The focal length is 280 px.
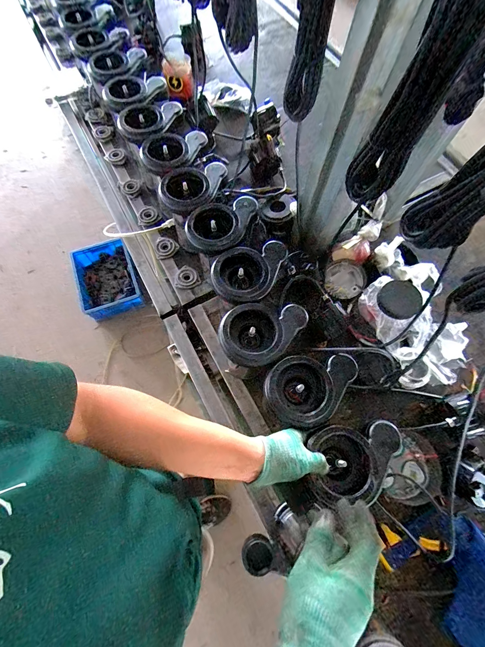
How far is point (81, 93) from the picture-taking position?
971 millimetres

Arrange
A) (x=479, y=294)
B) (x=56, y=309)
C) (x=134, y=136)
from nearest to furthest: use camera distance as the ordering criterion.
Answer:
(x=479, y=294) < (x=134, y=136) < (x=56, y=309)

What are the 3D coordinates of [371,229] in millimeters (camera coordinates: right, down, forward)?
(336, -242, 725)

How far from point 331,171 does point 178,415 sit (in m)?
0.51

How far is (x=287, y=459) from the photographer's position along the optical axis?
0.39 metres

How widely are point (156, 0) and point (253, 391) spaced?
5.084 feet

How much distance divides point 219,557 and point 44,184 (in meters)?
2.18

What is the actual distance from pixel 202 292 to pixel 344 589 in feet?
2.01

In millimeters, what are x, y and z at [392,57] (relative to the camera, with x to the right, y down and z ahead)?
(186, -329, 346)

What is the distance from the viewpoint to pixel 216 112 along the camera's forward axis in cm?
95.3

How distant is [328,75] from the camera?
0.43m

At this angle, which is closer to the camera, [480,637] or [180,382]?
[480,637]

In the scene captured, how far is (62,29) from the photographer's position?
0.99 m

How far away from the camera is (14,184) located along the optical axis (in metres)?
1.74

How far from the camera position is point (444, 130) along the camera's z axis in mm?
548

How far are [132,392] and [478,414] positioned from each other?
26.17 inches

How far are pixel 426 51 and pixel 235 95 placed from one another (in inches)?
38.40

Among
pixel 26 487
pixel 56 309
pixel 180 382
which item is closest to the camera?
pixel 26 487

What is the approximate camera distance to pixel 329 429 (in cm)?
45.5

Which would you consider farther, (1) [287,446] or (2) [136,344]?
(2) [136,344]

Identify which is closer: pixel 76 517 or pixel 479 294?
pixel 76 517

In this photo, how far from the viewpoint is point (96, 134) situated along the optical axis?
0.92 metres

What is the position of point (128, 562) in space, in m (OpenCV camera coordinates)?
(-0.101, 0.212, 0.249)
